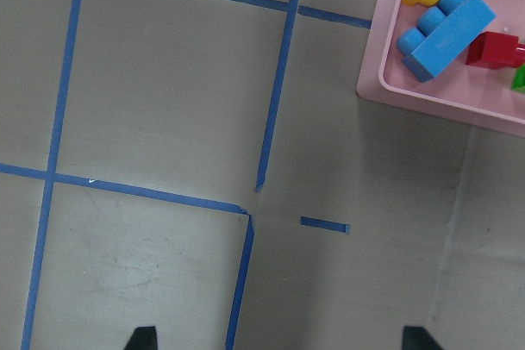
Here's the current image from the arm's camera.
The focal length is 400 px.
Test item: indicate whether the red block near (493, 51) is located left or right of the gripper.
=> right
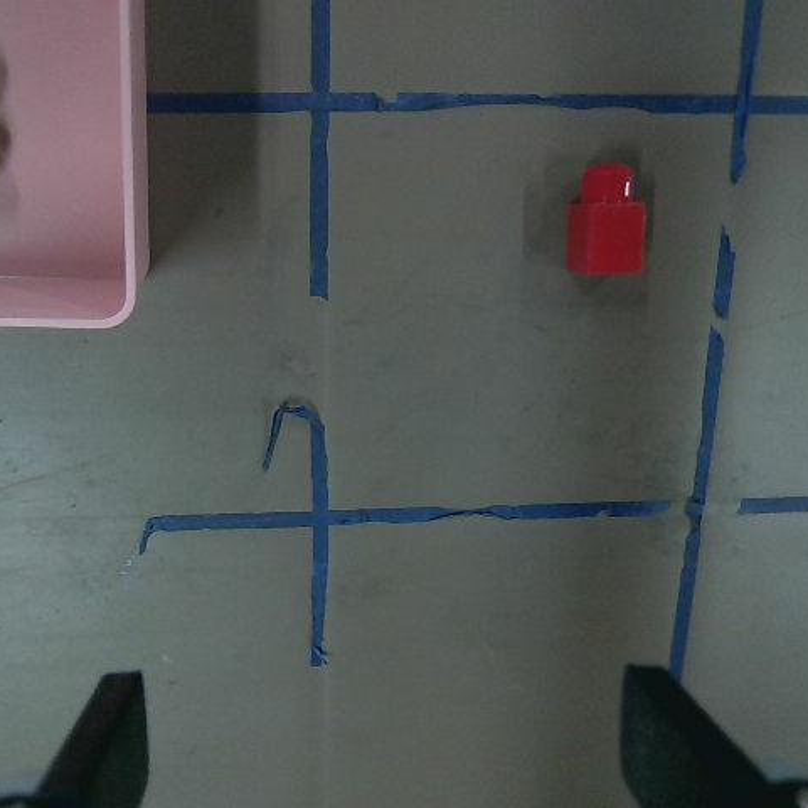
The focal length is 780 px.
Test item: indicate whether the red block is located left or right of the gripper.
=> right
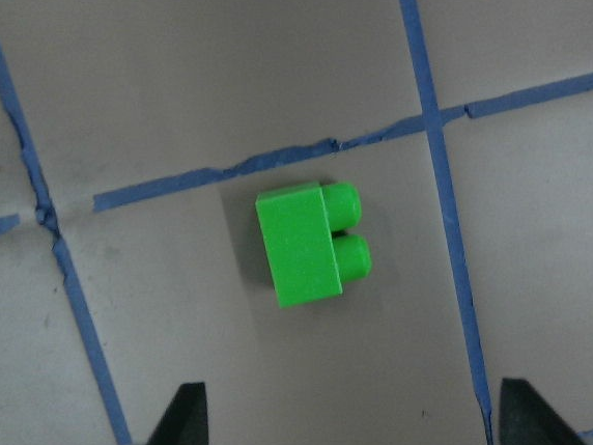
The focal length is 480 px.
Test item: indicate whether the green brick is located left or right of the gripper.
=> left
